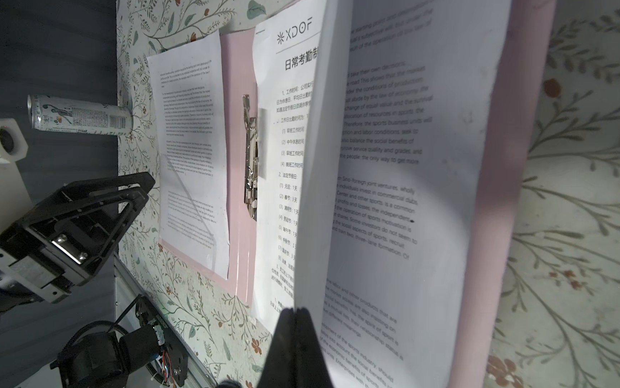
### Where along the depth axis is the spot at x=582, y=163, counting from the camera?
A) 20 centimetres
B) 31 centimetres
C) 13 centimetres
D) 9 centimetres
C

### Where along the depth axis is the spot at x=184, y=303, counting from the camera?
A) 41 centimetres
B) 86 centimetres
C) 60 centimetres
D) 125 centimetres
A

### Where along the depth axis is the spot at x=104, y=79, counting from the camera?
A) 53 centimetres
B) 33 centimetres
C) 21 centimetres
A

### Where along the depth axis is the spot at x=87, y=238, counting from the camera?
A) 20 centimetres
B) 39 centimetres
A

### Where along the depth axis is the spot at x=265, y=173, counting from the camera?
A) 14 centimetres
B) 26 centimetres
C) 47 centimetres
B

### Where along the depth axis is the spot at x=557, y=131, counting from the camera?
A) 21 centimetres
B) 14 centimetres
B

### Would you say the spot at x=109, y=341 sits under 17 centimetres away from the camera?
A) No
B) Yes
A

